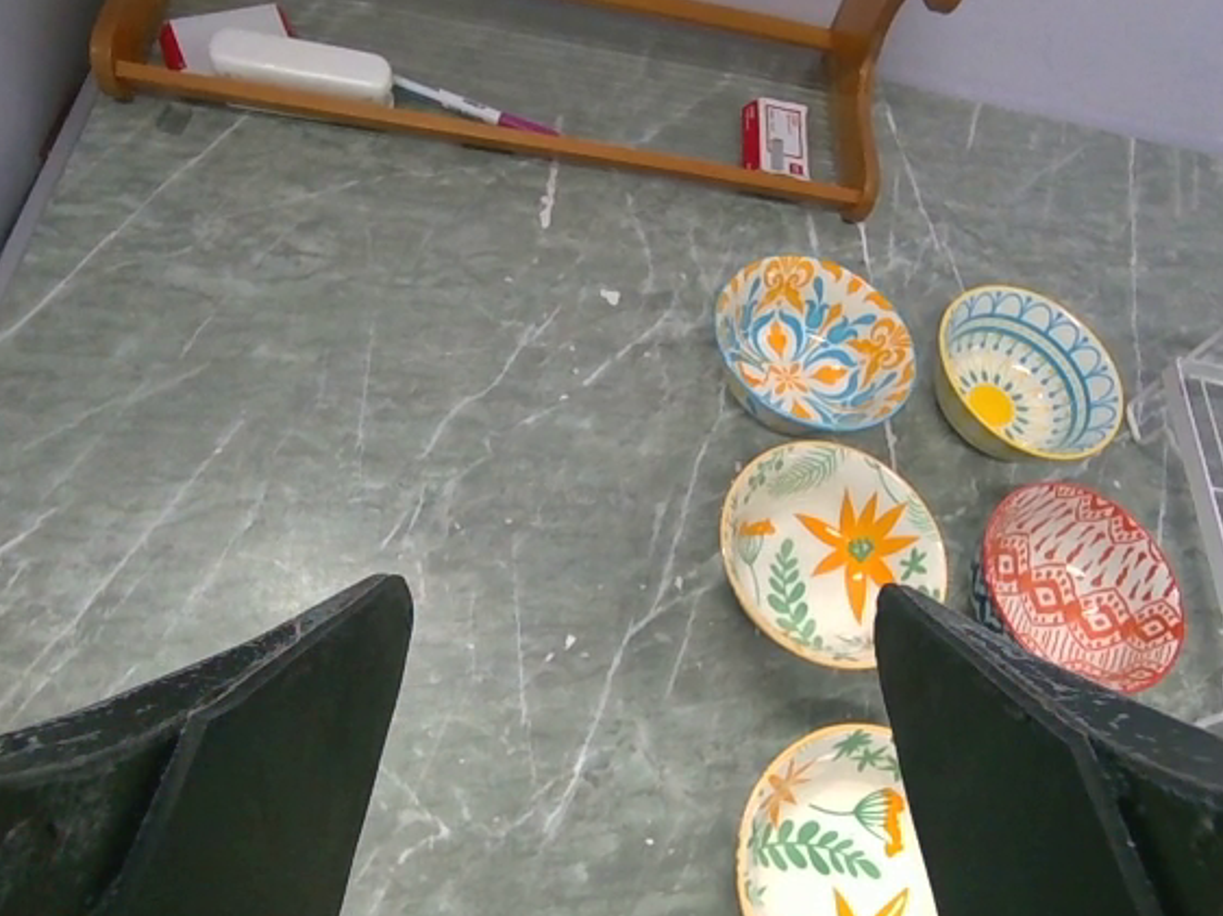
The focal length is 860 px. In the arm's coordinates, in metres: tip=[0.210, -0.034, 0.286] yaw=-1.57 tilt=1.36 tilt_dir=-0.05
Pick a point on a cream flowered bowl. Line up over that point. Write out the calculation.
Cream flowered bowl: pixel (838, 912)
Going straight down, the gripper lands at: (513, 802)
Error right in the picture ~ 0.152 m
Error up in the picture ~ -0.044 m
Picture right, in the arm's axes = (cos(yaw), sin(yaw)) = (cos(-1.57), sin(-1.57)) = (0.001, -1.000)
Picture up, in the arm's axes = (-sin(yaw), cos(yaw)) = (1.000, 0.001)
Move = error right * picture right + error up * picture up = 0.152 * (0.001, -1.000) + (-0.044) * (1.000, 0.001) = (-0.044, -0.152) m
New position = tip + move = (0.210, -0.034) + (-0.044, -0.152) = (0.166, -0.186) m
Length of the move = sqrt((-0.044)**2 + (-0.152)**2) = 0.158 m
Lined up before moving (within 0.02 m)? 0.158 >= 0.02, so no
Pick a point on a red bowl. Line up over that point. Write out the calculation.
Red bowl: pixel (1080, 582)
Going straight down, the gripper lands at: (513, 802)
Error right in the picture ~ 0.314 m
Error up in the picture ~ 0.130 m
Picture right, in the arm's axes = (cos(yaw), sin(yaw)) = (cos(-1.57), sin(-1.57)) = (0.001, -1.000)
Picture up, in the arm's axes = (-sin(yaw), cos(yaw)) = (1.000, 0.001)
Move = error right * picture right + error up * picture up = 0.314 * (0.001, -1.000) + 0.130 * (1.000, 0.001) = (0.130, -0.314) m
New position = tip + move = (0.210, -0.034) + (0.130, -0.314) = (0.340, -0.348) m
Length of the move = sqrt(0.130**2 + (-0.314)**2) = 0.340 m
Lined up before moving (within 0.02 m)? 0.340 >= 0.02, so no
